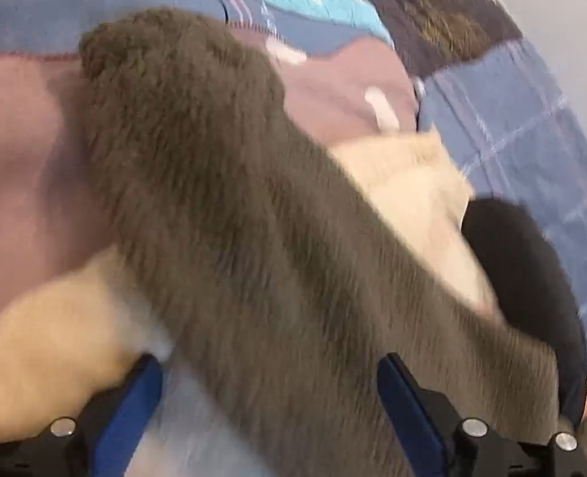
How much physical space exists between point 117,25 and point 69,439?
0.538 ft

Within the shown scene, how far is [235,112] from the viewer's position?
0.133m

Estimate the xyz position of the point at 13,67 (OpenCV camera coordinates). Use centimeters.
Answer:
(-11.2, -7.4, 9.7)

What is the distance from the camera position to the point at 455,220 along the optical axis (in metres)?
0.422

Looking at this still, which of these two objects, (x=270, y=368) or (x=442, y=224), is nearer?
(x=270, y=368)

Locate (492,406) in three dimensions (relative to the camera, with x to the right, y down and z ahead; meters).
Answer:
(0.141, 0.112, 0.196)

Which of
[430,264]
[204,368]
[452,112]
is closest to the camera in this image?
[204,368]

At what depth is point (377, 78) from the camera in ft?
1.433

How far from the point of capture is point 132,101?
122 mm

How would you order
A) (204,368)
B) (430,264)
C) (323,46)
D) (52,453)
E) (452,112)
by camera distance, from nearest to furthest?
(52,453)
(204,368)
(430,264)
(323,46)
(452,112)

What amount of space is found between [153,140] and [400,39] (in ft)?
3.090

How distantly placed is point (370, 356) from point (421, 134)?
1.459ft

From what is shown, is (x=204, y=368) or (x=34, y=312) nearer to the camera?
(x=34, y=312)

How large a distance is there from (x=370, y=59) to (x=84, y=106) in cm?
41.3

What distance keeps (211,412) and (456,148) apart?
0.845 m

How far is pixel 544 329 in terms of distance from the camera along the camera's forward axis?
278 millimetres

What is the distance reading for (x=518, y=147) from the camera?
81.9cm

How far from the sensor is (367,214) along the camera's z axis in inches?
8.05

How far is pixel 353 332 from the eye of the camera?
0.477 ft

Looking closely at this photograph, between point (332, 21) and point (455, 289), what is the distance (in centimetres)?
34.9

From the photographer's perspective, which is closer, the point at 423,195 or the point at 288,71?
the point at 288,71

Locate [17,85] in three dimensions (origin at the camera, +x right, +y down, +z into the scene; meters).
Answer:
(-0.106, -0.064, 0.097)

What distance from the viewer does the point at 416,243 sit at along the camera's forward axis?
291 mm
